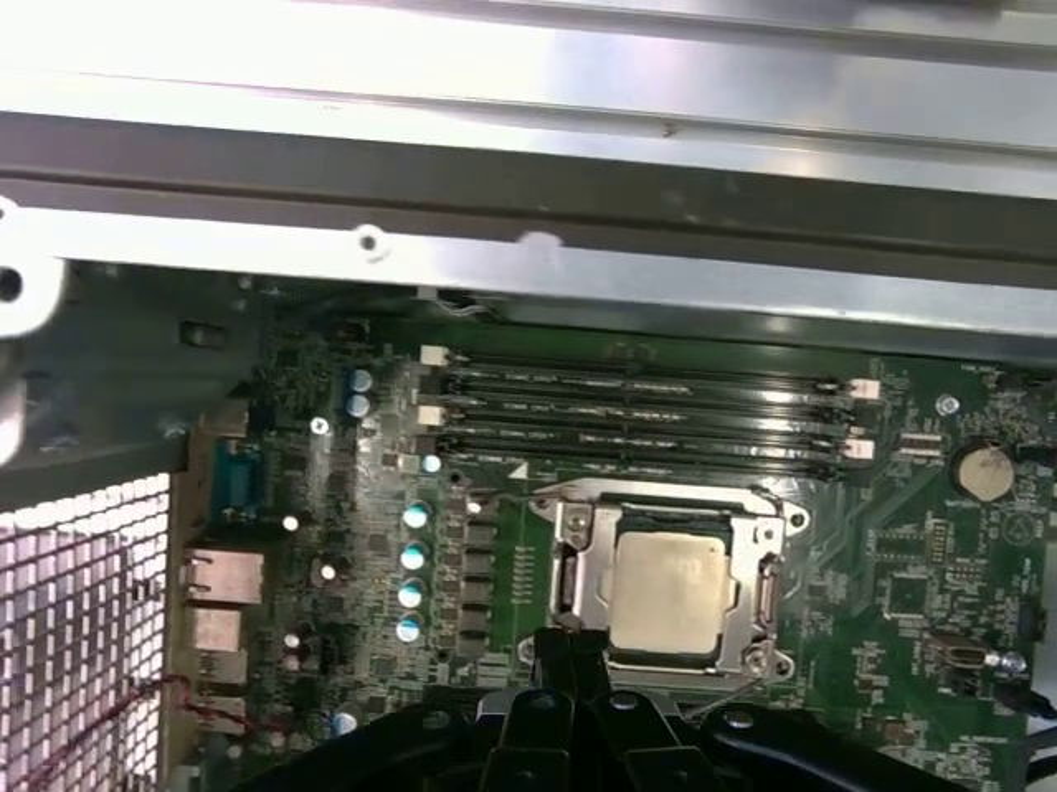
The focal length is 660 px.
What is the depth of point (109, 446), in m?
0.151
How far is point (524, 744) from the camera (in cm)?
9.4
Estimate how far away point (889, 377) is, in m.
0.239
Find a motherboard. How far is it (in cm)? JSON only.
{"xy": [795, 528], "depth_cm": 24.0}
